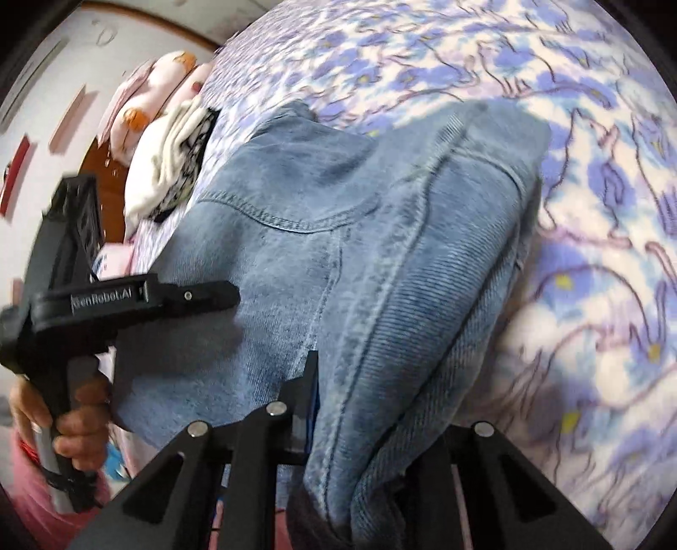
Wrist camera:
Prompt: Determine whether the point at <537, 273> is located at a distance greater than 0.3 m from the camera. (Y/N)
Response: N

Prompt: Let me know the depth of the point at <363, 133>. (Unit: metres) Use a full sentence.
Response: Measured from the camera, the point at <363, 133> is 0.226 m away.

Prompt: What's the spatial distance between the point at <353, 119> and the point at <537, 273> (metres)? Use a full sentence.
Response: A straight line from the point at <353, 119> to the point at <537, 273> would be 0.232 m long.

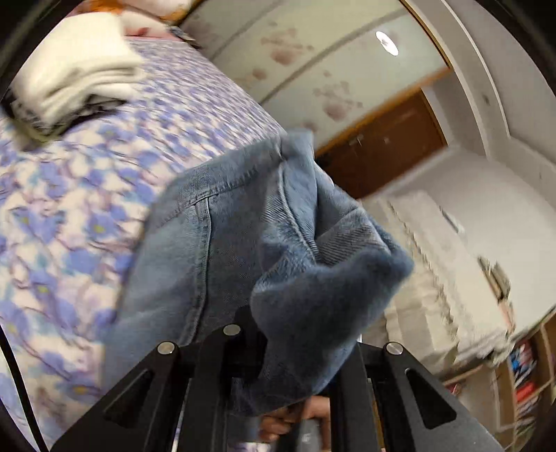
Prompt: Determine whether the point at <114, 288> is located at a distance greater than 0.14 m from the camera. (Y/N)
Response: Y

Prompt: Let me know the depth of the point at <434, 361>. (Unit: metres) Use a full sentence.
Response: Measured from the camera, the point at <434, 361> is 0.687 m away.

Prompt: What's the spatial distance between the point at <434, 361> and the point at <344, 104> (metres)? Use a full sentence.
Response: A straight line from the point at <434, 361> to the point at <344, 104> would be 1.988 m long.

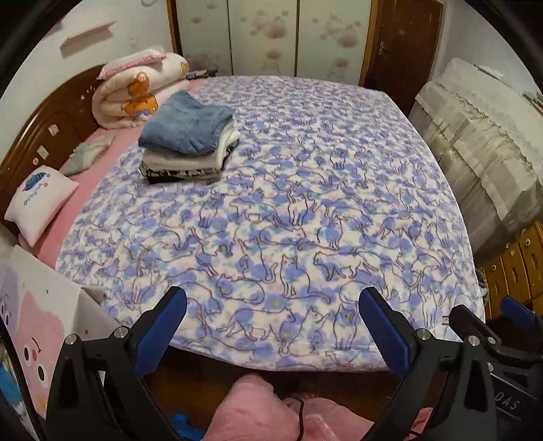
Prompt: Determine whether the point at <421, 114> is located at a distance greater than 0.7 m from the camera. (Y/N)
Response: Y

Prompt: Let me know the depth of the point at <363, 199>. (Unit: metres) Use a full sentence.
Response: Measured from the camera, the point at <363, 199> is 0.594 m away.

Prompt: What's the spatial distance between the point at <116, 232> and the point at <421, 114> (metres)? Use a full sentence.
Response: A straight line from the point at <116, 232> to the point at <421, 114> would be 2.362 m long.

